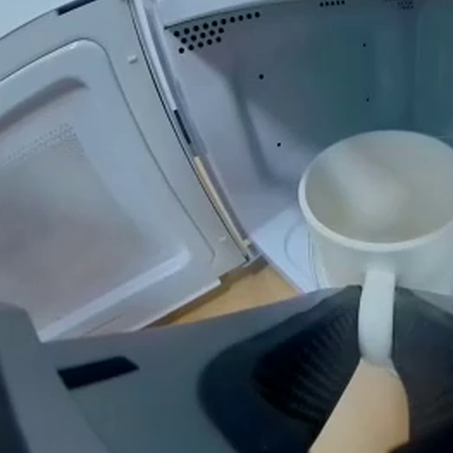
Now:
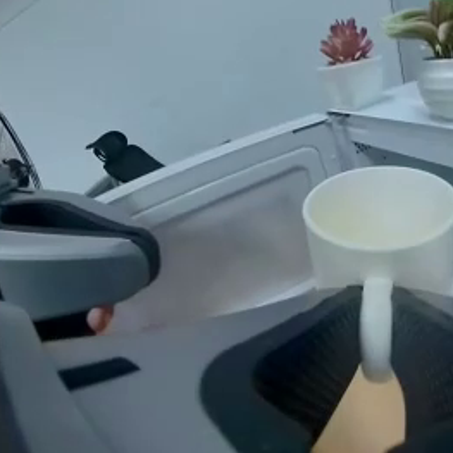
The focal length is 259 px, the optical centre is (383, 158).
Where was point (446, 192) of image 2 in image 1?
moved
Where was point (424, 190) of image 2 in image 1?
moved
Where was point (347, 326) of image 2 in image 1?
on the gripper
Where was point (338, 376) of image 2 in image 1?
on the gripper
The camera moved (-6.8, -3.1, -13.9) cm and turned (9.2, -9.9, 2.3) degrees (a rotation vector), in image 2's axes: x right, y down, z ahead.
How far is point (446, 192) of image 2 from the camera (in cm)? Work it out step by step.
Match in image 1: it moved, so can't triangulate
Depth by eye ≈ 13.4 cm
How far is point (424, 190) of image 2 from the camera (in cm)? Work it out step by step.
Match in image 1: it moved, so can't triangulate
Depth by eye ≈ 14.2 cm
